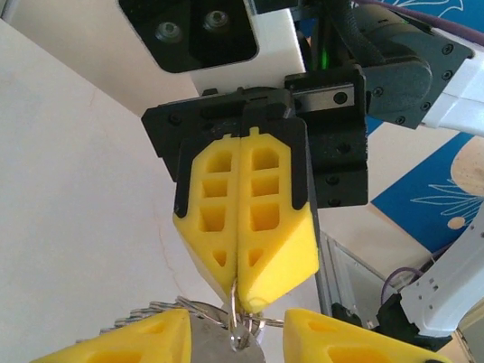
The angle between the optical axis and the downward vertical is 64°.
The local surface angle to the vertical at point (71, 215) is 90°.
